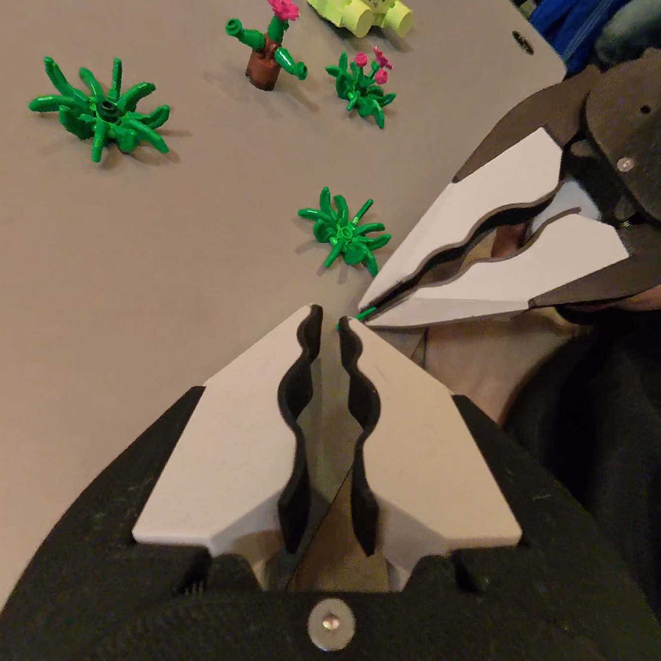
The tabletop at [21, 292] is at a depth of 4.9 in.
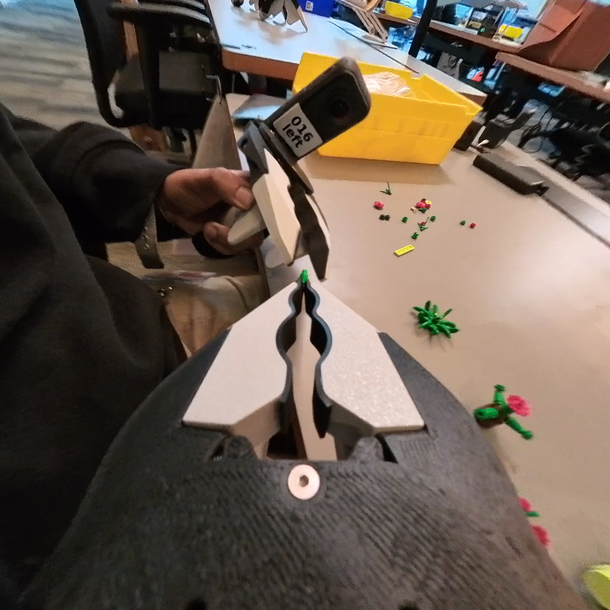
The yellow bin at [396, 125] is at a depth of 17.4 in.
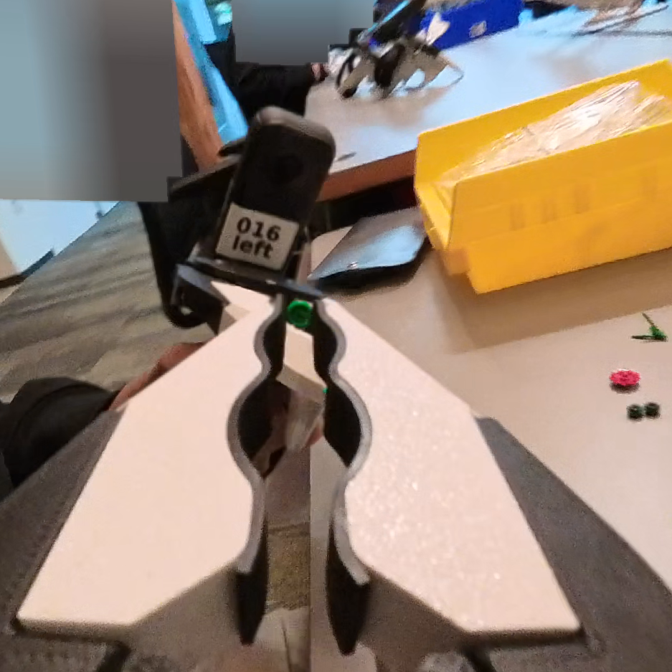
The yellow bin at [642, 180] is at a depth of 17.3 in.
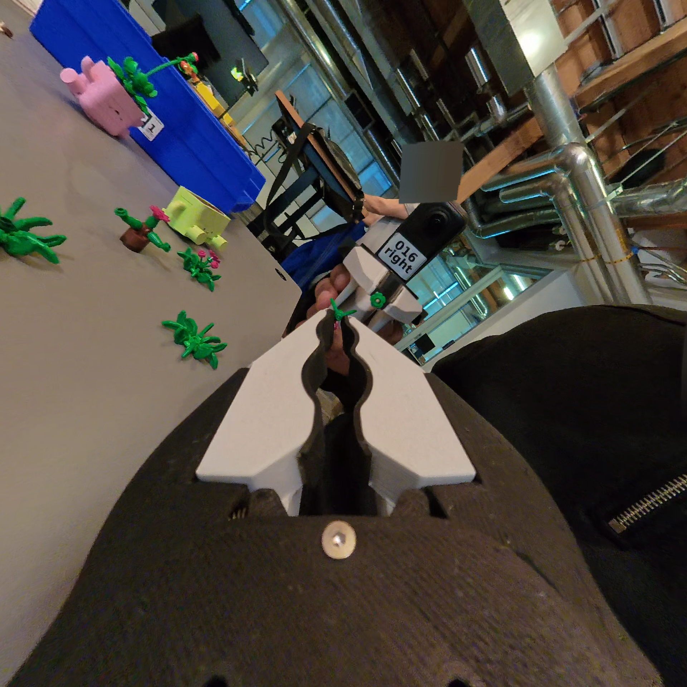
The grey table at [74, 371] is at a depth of 5.1 in.
